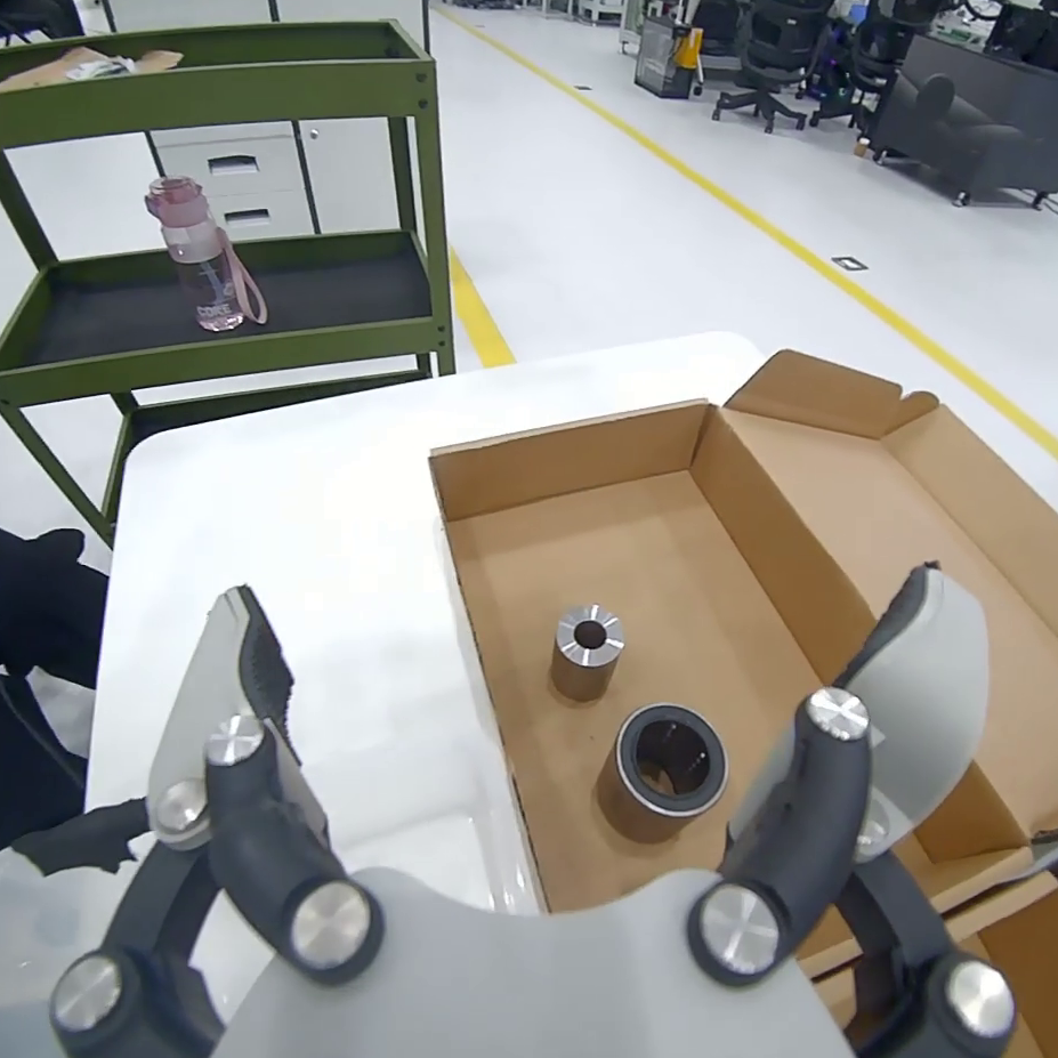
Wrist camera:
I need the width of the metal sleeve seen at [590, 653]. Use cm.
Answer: 3.5 cm
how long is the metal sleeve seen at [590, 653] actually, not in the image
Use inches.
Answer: Best guess, 2.3 in.
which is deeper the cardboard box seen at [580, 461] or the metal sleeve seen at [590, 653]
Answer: The farther one is the cardboard box.
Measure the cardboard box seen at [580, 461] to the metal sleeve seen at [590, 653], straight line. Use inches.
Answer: 6.5 in or so.
